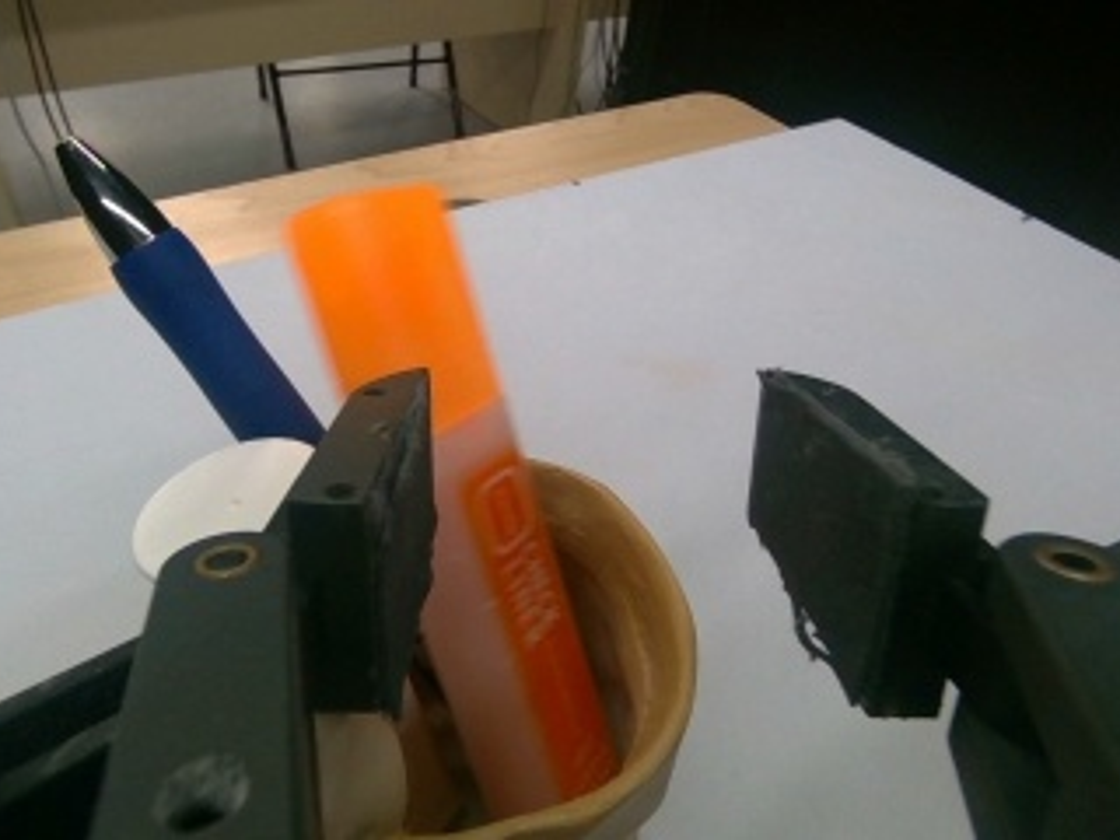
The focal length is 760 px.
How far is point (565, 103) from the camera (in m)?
1.669
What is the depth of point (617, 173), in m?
0.385
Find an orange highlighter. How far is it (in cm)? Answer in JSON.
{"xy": [376, 253], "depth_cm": 11.2}
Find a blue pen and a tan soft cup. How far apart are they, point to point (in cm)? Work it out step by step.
Blue pen: at (176, 292), depth ≈ 10.4 cm
Tan soft cup: at (628, 600), depth ≈ 12.8 cm
Difference in the image plane ≈ 8.1 cm
Depth difference = 12.8 - 10.4 = 2.4 cm
Straight-line distance = √(difference in the image plane² + depth difference²) = √(8.1² + 2.4²) = 8.4 cm
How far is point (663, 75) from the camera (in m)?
1.323
